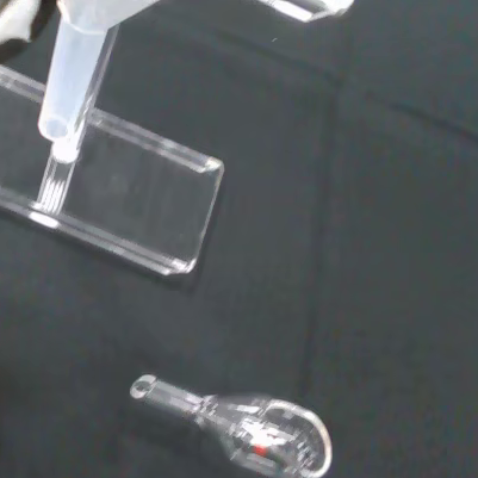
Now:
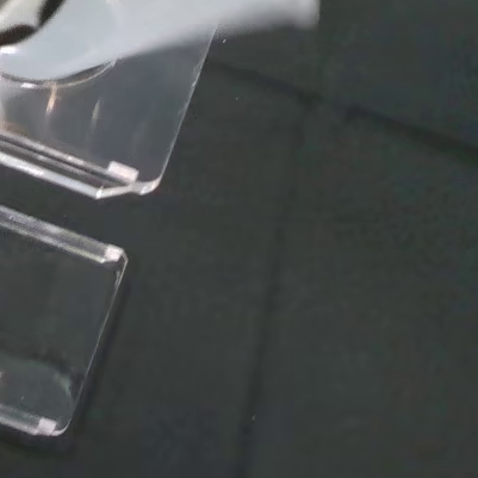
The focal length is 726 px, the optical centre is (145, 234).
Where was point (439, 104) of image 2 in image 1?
[429, 94]
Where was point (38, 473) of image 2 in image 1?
[176, 294]
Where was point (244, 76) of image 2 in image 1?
[291, 62]
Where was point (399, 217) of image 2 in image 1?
[408, 163]
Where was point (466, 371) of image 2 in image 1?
[462, 264]
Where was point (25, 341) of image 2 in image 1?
[158, 213]
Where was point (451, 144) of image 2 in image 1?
[440, 121]
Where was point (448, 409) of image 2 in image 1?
[451, 286]
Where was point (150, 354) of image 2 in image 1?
[243, 231]
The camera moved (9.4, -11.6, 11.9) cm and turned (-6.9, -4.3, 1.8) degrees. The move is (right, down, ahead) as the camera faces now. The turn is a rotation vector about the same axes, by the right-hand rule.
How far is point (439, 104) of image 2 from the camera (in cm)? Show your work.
In image 1: (429, 94)
Lens distortion: small
Corrected for the turn = (429, 94) rotated by (6.9, 4.3, -1.8) degrees = (498, -16)
Disparity in y = -16 - 104 = -120 px
Pixels from centre = -16 - 234 = -250 px
Depth = (focal length * move down - pixels from centre * move ahead) / disparity = (726 * (-11.6) - (-250) * 11.9) / (-120) = (-8421.6 - (-2975)) / (-120) = -5446.6 / (-120) = 45.4 cm
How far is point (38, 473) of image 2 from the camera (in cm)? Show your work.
In image 1: (176, 294)
Lens distortion: small
Corrected for the turn = (176, 294) rotated by (6.9, 4.3, -1.8) degrees = (231, 205)
Disparity in y = 205 - 473 = -268 px
Pixels from centre = 205 - 234 = -29 px
Depth = (focal length * move down - pixels from centre * move ahead) / disparity = (726 * (-11.6) - (-29) * 11.9) / (-268) = (-8421.6 - (-345.1)) / (-268) = -8076.5 / (-268) = 30.1 cm
